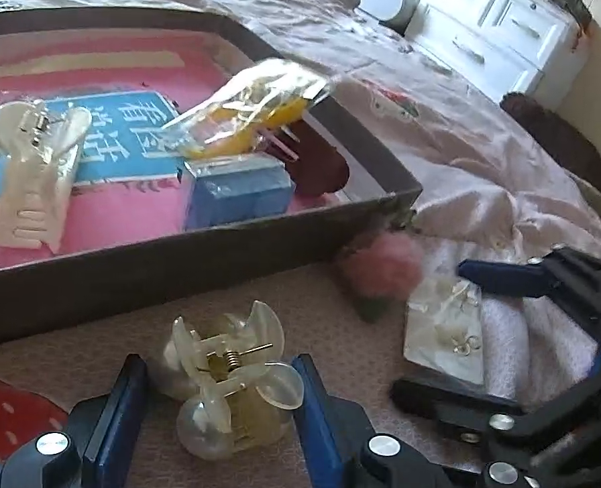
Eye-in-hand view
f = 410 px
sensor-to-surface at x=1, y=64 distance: 20.2cm.
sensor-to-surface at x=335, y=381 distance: 14.6cm.
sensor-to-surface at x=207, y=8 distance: 41.1cm.
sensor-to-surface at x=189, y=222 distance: 15.6cm.
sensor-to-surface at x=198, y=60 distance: 29.8cm.
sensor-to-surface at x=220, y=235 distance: 12.6cm.
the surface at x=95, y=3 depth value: 33.6cm.
